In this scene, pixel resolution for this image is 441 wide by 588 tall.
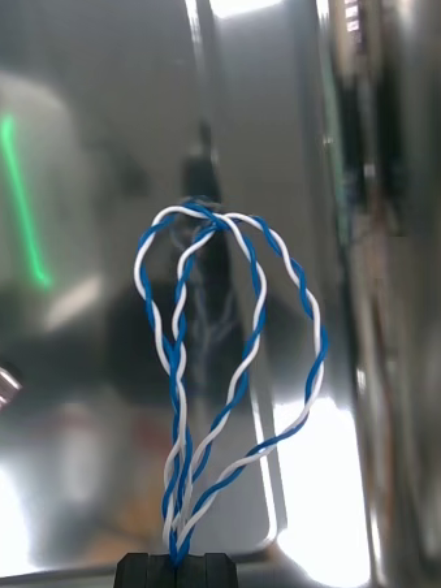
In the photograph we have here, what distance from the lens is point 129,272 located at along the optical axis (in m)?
0.139

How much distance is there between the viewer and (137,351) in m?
0.144

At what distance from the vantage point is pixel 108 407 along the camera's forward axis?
0.484 ft

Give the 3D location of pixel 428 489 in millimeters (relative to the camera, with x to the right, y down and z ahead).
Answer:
(56, 53, 139)

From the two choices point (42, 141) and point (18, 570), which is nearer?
point (42, 141)

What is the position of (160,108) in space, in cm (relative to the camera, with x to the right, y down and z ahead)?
(-1.5, -4.6, 13.0)

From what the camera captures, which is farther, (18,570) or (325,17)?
(18,570)

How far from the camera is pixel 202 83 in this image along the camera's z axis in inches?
5.07

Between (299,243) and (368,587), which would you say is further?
(368,587)

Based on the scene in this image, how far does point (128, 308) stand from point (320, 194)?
2.33 inches

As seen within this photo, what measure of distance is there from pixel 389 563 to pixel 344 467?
0.035m

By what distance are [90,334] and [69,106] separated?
0.061m

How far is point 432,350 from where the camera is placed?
0.131 m

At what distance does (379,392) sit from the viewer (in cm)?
14.4

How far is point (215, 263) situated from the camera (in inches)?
5.45

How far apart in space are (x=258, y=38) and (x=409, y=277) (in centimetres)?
6.9

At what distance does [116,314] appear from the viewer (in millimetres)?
142

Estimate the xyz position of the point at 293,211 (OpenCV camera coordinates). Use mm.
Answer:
(19, -21, 136)

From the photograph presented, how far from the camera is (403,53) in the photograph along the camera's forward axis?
118 mm

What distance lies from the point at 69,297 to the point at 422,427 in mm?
102

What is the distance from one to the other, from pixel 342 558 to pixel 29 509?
100 mm
